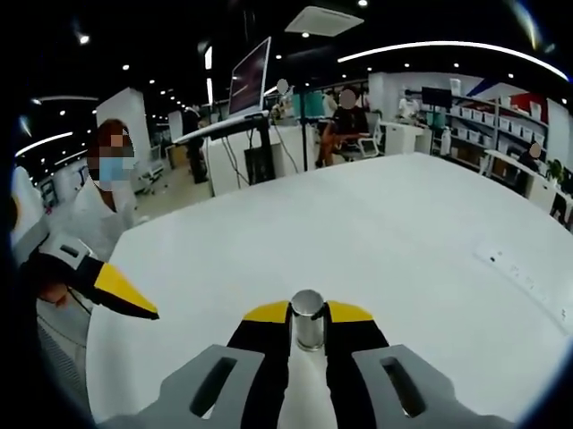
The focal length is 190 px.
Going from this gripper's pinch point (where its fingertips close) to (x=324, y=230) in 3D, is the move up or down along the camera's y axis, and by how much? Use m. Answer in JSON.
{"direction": "up", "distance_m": 0.044}

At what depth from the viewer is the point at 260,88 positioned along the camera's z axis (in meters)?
0.420

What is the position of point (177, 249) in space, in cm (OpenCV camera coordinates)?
(-19.5, 5.1, 25.9)

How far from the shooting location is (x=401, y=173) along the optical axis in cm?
47.9

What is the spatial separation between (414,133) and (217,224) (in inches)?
144.29

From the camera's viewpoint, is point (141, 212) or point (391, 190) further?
point (141, 212)

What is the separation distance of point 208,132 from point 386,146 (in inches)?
133.86

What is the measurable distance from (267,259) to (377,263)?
5.37 inches

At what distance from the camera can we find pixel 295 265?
22.1 centimetres

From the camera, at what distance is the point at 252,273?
21.4 cm

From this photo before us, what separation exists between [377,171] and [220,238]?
447 mm

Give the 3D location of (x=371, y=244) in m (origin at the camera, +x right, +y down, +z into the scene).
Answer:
(0.098, 0.035, 0.242)

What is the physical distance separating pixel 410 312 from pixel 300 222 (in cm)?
20.7

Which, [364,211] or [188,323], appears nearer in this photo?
[188,323]

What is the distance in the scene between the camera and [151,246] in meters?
0.268

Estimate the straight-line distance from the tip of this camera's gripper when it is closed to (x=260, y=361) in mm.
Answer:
79

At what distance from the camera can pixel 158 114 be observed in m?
3.211

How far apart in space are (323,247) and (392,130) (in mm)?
3430

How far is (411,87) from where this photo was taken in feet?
11.482

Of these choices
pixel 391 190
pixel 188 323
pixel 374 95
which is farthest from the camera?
pixel 374 95

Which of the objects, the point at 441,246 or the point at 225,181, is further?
the point at 225,181

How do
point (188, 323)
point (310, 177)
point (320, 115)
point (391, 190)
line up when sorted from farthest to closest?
1. point (320, 115)
2. point (310, 177)
3. point (391, 190)
4. point (188, 323)

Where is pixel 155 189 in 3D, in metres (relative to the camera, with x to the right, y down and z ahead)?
(-2.929, -0.579, 3.044)

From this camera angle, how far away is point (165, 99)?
3.182 m

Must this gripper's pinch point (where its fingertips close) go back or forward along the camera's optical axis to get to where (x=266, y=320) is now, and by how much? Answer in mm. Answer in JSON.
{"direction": "back", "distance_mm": 44}

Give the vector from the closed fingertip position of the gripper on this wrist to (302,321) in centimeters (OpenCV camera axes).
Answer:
(-0.2, 0.4, -1.7)

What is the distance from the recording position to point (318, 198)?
1.221 ft
